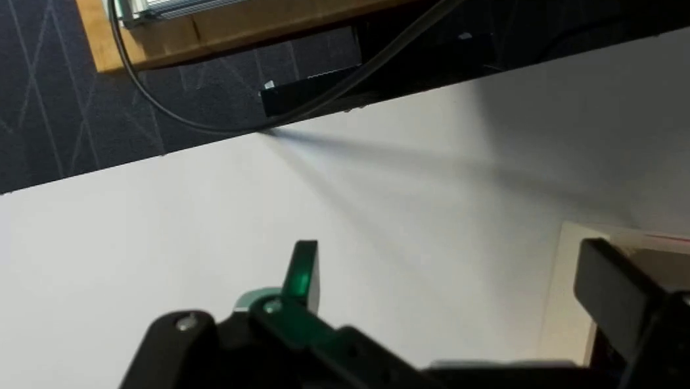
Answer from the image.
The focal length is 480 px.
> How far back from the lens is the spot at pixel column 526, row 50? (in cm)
129.2 centimeters
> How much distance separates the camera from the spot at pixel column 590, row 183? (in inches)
12.7 inches
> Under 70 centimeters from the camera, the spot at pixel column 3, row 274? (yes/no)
yes
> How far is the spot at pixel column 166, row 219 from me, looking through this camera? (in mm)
340 millimeters
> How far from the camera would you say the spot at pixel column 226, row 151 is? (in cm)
33.2 centimeters
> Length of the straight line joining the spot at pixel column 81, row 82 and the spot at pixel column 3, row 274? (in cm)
121.7 centimeters
